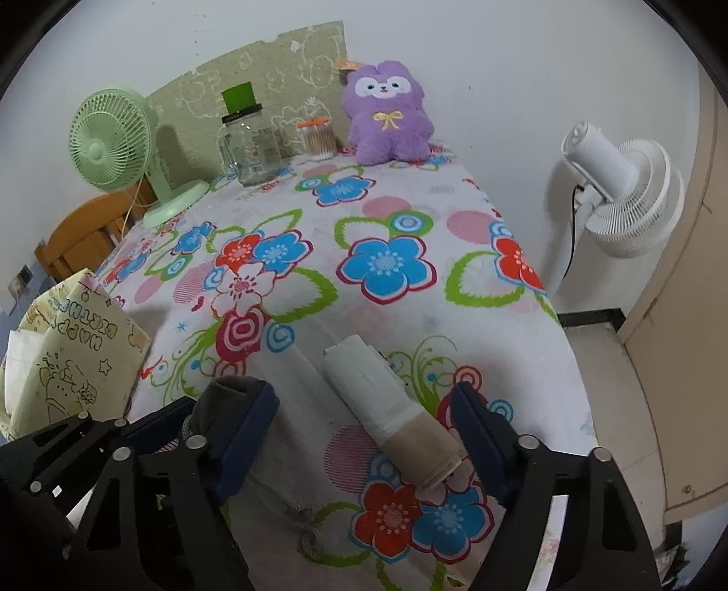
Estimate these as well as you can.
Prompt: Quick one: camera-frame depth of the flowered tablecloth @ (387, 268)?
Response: 22.4 cm.

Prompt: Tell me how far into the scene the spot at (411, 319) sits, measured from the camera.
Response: 18.6 cm.

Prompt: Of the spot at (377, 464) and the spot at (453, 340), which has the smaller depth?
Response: The spot at (377, 464).

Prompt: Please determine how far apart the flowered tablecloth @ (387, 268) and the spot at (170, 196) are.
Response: 53.2 cm.

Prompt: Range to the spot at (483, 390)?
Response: 14.4 cm.

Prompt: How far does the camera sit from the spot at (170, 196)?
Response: 45.8 cm.

